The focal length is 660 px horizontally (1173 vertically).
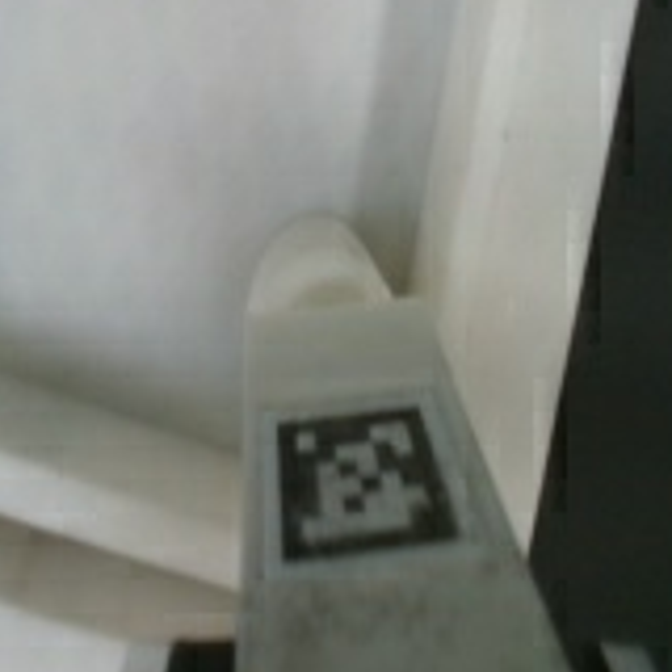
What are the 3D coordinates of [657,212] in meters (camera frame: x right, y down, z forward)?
(0.078, -0.017, 0.162)

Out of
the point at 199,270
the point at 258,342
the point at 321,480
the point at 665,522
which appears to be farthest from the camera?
the point at 665,522

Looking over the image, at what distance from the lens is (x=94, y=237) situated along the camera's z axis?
144mm

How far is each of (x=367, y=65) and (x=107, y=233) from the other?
6.1 centimetres

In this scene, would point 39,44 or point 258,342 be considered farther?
point 39,44

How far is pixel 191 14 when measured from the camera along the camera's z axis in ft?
0.463

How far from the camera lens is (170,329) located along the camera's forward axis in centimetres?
14.9

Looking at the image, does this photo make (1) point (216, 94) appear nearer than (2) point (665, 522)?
Yes

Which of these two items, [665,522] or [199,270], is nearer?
[199,270]

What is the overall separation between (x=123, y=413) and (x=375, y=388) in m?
0.078

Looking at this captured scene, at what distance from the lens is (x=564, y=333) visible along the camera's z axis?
132mm

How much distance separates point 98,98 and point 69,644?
0.207ft

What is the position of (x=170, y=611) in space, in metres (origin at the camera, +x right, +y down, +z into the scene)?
(-0.033, 0.031, 0.132)

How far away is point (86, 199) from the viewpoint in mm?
143

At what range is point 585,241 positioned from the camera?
131 millimetres

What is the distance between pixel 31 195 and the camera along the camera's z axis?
0.465ft

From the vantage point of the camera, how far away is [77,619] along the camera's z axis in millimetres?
129

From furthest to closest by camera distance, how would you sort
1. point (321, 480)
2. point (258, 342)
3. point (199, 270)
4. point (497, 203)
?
point (199, 270)
point (497, 203)
point (258, 342)
point (321, 480)

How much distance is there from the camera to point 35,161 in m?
0.141

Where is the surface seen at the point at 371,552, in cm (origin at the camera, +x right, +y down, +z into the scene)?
(0.4, 1.3, 7.0)

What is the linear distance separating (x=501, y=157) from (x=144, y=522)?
3.13 inches

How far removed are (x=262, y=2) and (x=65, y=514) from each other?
7.1 cm

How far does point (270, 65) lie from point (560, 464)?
91mm
